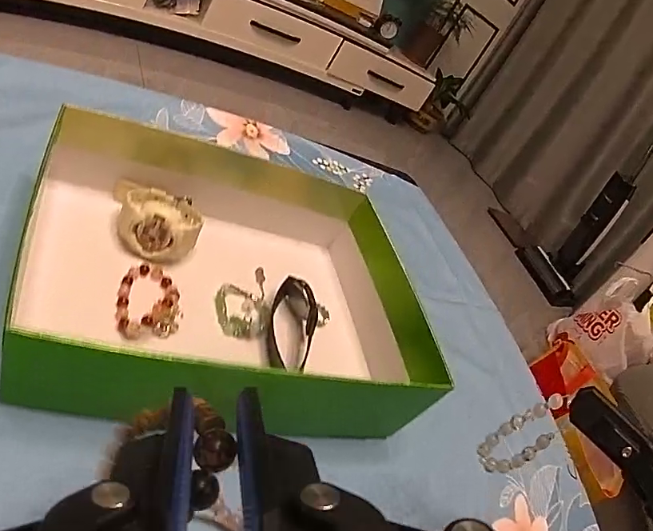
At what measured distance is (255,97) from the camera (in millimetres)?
1839

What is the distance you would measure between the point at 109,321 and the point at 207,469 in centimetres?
20.7

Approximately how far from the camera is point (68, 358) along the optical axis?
0.646 ft

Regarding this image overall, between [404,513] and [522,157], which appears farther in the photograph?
[522,157]

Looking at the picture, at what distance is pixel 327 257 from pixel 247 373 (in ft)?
0.823

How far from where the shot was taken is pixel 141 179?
0.371m

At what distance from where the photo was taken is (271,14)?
1.793 metres

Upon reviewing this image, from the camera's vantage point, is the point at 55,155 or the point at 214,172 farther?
the point at 214,172

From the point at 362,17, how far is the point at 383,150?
26.30 inches

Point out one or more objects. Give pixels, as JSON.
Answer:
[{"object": "green box", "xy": [212, 387]}]

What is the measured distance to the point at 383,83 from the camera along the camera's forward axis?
2.246 metres

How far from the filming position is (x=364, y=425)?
12.89 inches

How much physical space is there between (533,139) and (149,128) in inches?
102.36

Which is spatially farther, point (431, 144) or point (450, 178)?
point (431, 144)

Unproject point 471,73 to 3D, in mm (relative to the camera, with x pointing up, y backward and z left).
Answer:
(1134, -2740, -928)

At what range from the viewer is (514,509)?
1.274ft

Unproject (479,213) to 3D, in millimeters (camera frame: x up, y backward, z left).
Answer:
(250, -2344, -763)

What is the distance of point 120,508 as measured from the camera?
0.069 m
